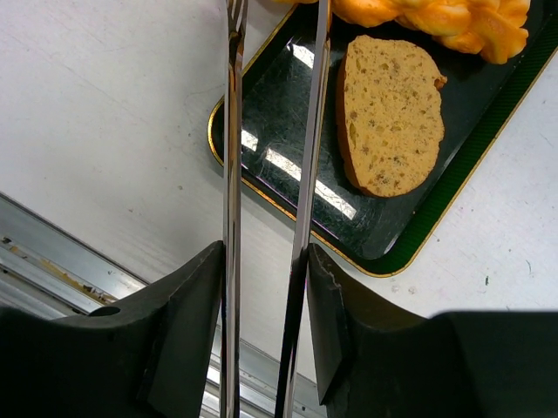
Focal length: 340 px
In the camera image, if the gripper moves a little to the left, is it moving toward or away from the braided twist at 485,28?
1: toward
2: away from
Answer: 2
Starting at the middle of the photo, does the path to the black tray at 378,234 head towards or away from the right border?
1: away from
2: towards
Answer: 2
